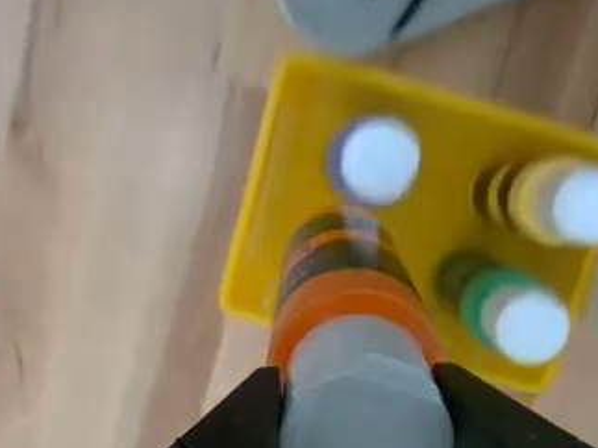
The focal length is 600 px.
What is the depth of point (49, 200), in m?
0.308
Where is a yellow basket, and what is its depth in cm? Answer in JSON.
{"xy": [478, 136], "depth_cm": 27.2}
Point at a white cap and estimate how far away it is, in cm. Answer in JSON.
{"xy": [367, 423], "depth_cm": 8.6}
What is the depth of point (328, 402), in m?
0.086
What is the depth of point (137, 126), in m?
0.302
